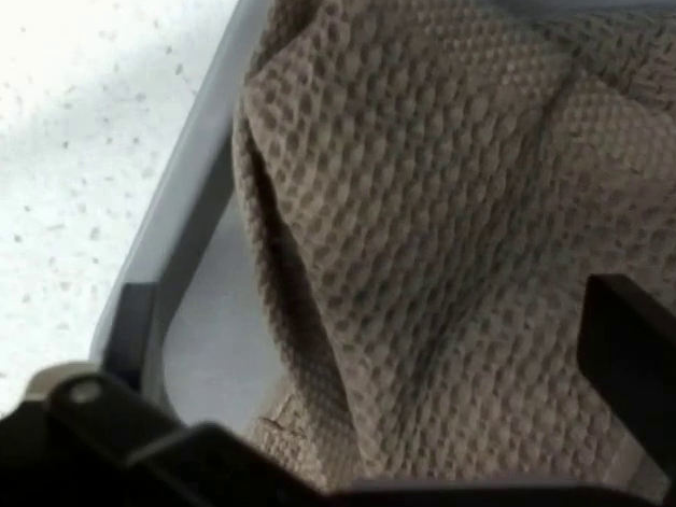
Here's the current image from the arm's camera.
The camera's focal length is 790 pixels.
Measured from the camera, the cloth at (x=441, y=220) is 18 cm away.
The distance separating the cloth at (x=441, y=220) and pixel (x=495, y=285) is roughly 2 cm.
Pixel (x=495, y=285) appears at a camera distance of 19 cm.
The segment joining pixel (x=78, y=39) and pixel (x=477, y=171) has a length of 11 cm.
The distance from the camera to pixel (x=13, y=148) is 22 cm.
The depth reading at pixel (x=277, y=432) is 25 cm.
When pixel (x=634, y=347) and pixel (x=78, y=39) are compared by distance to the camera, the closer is pixel (x=634, y=347).
